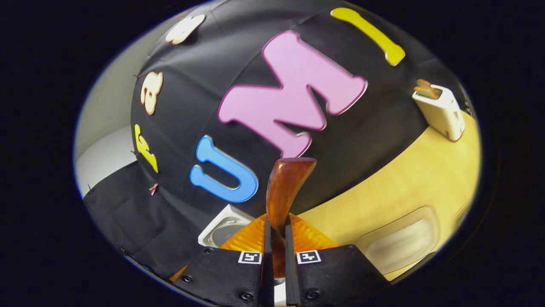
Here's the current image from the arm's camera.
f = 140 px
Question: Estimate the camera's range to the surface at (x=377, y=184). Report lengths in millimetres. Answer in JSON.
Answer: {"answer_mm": 394}

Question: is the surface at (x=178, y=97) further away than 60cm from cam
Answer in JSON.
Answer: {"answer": false}

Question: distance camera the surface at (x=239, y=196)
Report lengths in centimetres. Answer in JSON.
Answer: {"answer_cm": 55.0}

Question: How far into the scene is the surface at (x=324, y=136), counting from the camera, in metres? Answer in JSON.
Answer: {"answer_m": 0.361}

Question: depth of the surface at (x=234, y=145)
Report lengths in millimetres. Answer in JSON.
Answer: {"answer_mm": 407}

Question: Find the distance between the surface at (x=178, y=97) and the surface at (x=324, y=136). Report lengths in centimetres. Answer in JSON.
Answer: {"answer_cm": 49.7}

